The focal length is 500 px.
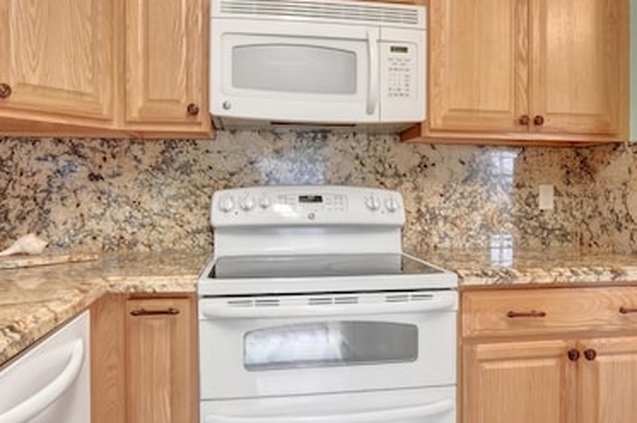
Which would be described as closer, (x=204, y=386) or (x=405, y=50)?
(x=204, y=386)

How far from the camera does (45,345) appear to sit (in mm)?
1035

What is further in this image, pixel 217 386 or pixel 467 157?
pixel 467 157

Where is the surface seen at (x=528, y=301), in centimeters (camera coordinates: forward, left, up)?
(162, -69, -29)

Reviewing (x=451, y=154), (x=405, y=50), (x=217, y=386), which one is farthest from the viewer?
(x=451, y=154)

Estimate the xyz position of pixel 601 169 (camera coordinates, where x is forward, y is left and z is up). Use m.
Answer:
(2.14, -1.25, 0.19)

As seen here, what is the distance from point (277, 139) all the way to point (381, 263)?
714mm

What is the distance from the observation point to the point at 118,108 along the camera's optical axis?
68.2 inches

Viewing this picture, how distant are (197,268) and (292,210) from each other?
0.46 m

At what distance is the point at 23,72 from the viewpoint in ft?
4.88

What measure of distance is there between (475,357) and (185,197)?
1.27 m

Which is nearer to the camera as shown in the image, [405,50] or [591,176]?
[405,50]

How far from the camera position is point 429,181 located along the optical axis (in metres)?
2.18

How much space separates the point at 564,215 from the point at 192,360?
5.68 feet

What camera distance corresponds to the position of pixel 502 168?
223 centimetres

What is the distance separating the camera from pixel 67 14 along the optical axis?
1565 millimetres

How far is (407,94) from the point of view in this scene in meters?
1.76

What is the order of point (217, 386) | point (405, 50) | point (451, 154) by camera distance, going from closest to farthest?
point (217, 386), point (405, 50), point (451, 154)

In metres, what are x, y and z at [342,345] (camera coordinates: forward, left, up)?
(1.52, -0.07, -0.40)

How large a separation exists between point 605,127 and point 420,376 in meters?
1.25

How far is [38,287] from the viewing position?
129 centimetres

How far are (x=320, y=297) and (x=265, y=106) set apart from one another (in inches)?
26.9

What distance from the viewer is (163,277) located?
1.50 meters
